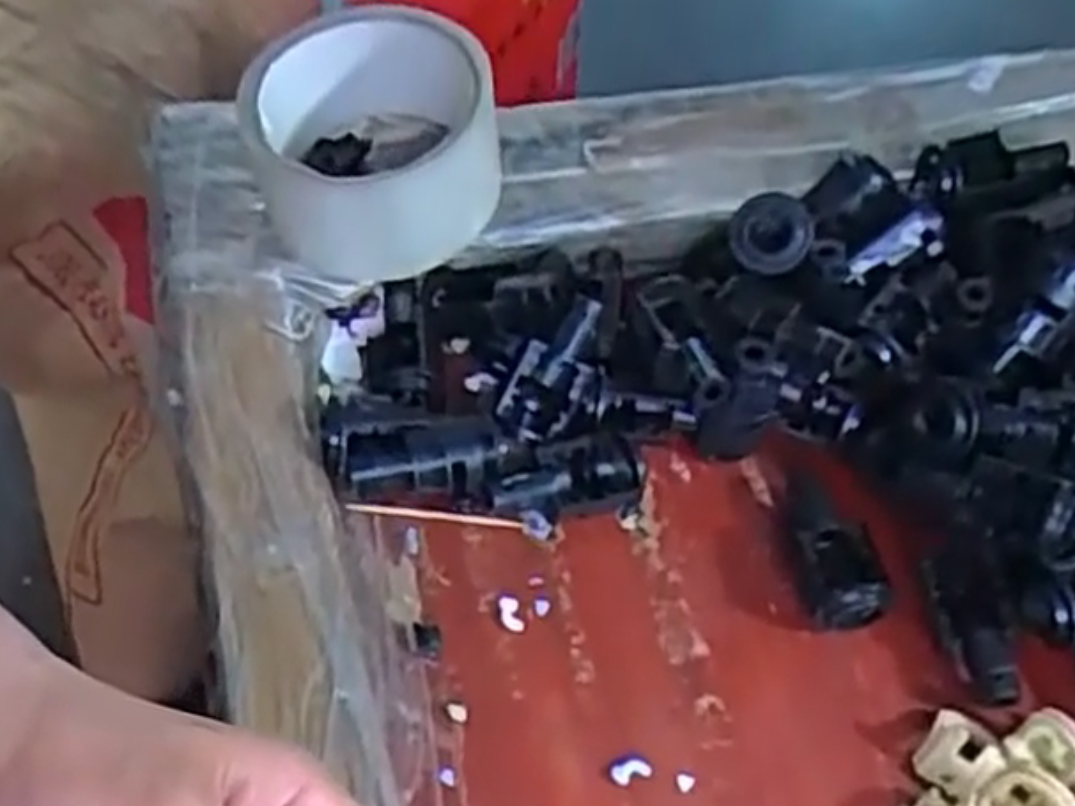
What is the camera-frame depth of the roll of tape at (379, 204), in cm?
44.7
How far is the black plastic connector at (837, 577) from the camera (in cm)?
40.1
